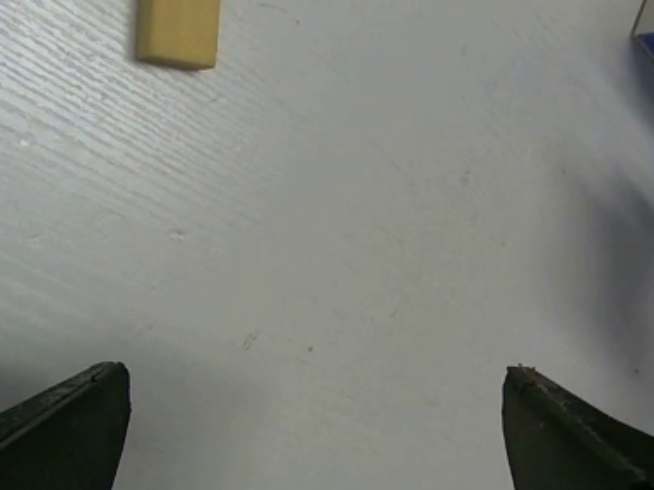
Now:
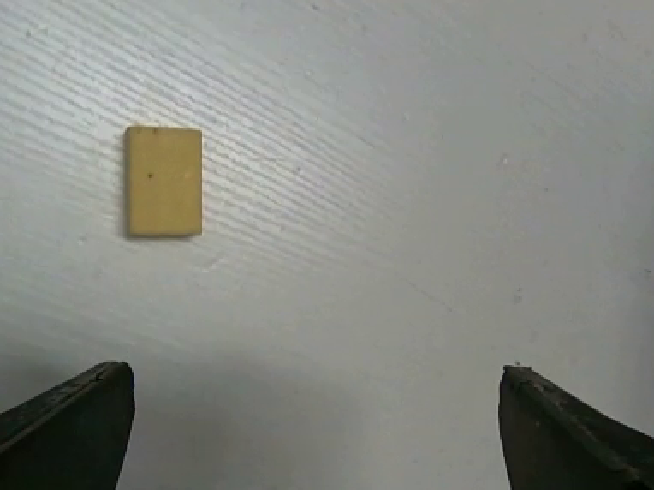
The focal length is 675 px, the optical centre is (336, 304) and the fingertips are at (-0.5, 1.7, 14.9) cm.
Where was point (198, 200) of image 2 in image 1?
[215, 32]
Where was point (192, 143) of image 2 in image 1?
out of view
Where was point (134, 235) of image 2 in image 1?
[145, 59]
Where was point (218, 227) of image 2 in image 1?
[221, 66]
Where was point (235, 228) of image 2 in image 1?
[236, 71]
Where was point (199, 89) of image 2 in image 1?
out of view
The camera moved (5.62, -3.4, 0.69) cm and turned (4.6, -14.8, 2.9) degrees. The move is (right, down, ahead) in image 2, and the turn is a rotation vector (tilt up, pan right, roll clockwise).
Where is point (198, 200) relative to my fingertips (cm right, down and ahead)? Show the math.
Same point in image 1: (215, 32)
Lens distortion: small
Without the rotation = (215, 32) rotated by (-4.6, 14.8, -2.9) degrees = (380, 99)
Disparity in x = 380 - 198 = 182 px
Pixels from centre = 380 - 336 = 44 px
Depth = (focal length * move right - pixels from centre * move ahead) / disparity = (675 * 5.62 - 44 * 0.69) / 182 = (3793.5 - 30.36) / 182 = 3763.14 / 182 = 20.7 cm
Right of the camera = (x - centre x) * depth / focal length = (198 - 336) * 20.7 / 675 = -4.2 cm
Down from the camera = (y - centre y) * depth / focal length = (200 - 304) * 20.7 / 675 = -3.2 cm
From the fingertips = (right, down, depth) - fingertips = (-4.2, -3.2, 20.7) - (-0.5, 1.7, 14.9) = (-3.7, -4.9, 5.8) cm
Would closing now pinch that exact spot? no
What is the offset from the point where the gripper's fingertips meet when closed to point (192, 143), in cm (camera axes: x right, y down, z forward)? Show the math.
Same point in image 1: out of view, so can't triangulate
Estimated depth ≈ 20.4 cm
Right of the camera = (x - centre x) * depth / focal length = (192 - 336) * 20.4 / 675 = -4.4 cm
Down from the camera = (y - centre y) * depth / focal length = (143 - 304) * 20.4 / 675 = -4.9 cm
From the fingertips = (right, down, depth) - fingertips = (-4.4, -4.9, 20.4) - (-0.5, 1.7, 14.9) = (-3.9, -6.6, 5.5) cm
Would closing now pinch that exact spot? no
